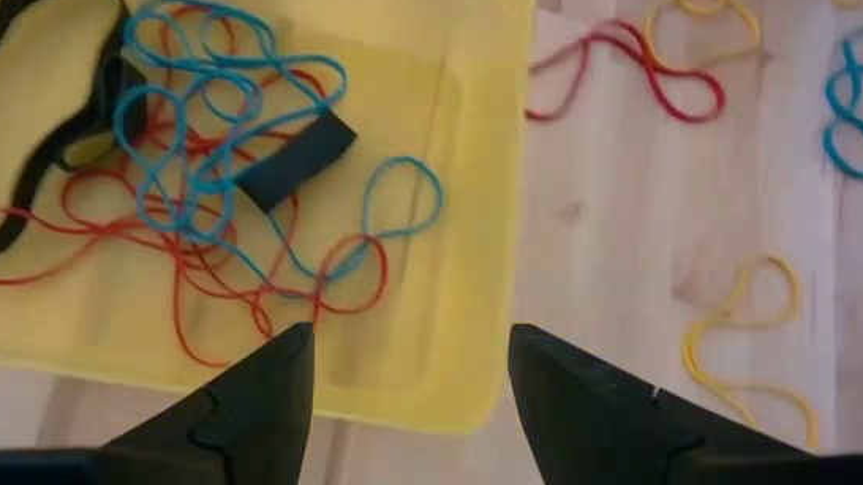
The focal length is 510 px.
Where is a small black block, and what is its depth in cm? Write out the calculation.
Position in the image: (293, 157)
Edges: (250, 196), (345, 123)
Size in the image = √((345 - 250)² + (196 - 123)²) = 120 px
Actual size ≈ 5.4 cm
Depth = focal length × actual size / size in the image = 510 × 5.4 / 120 = 22.9 cm
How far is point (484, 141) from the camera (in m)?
0.255
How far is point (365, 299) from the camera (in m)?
0.229
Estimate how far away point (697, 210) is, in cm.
26.2
